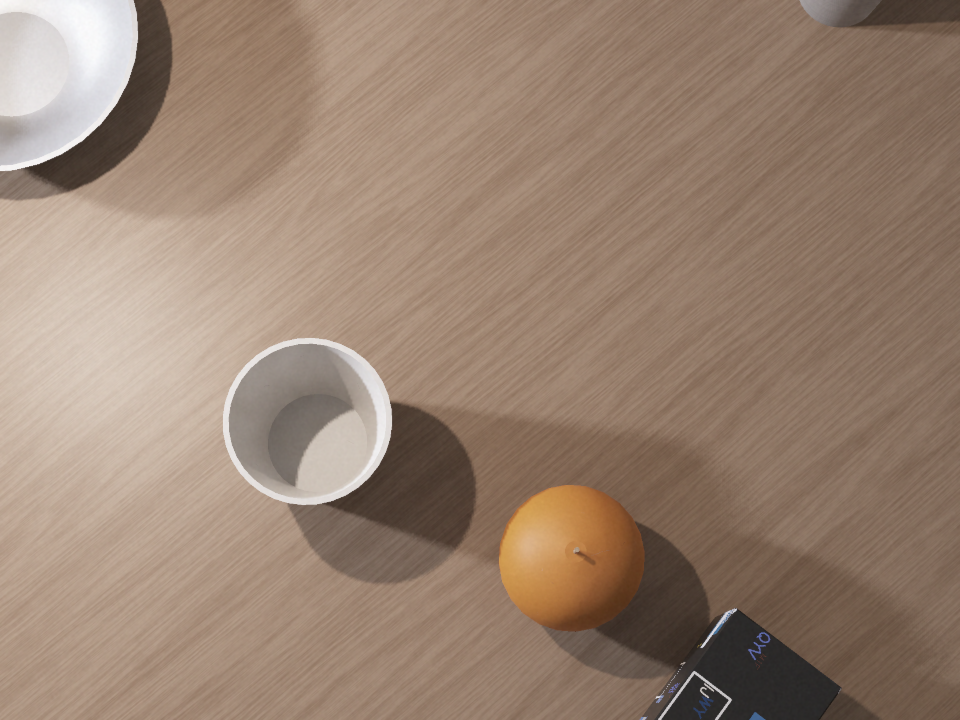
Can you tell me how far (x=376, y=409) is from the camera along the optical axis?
3.185 feet

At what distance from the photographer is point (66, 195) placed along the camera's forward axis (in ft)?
3.427

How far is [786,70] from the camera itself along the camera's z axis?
1066 millimetres

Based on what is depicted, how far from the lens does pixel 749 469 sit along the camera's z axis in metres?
1.020

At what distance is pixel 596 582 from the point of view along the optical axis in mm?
939

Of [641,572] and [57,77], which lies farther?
[57,77]

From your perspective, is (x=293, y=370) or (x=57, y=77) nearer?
(x=293, y=370)

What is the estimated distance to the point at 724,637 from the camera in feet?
3.030

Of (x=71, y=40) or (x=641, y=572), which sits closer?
(x=641, y=572)

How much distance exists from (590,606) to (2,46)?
46.3 centimetres

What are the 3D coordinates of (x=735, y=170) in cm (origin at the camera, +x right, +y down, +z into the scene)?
(14.5, -10.8, 105.3)

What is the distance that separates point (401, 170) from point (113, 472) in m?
0.233

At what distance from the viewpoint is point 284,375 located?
3.226ft

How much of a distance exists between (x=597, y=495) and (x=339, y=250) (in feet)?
0.683

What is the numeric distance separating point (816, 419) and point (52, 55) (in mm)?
479

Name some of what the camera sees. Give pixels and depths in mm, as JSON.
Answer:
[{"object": "cup", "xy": [307, 421], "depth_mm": 1017}]

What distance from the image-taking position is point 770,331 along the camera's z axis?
103.5cm

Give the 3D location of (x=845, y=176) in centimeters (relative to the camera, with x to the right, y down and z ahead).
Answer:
(20.8, -10.5, 105.4)
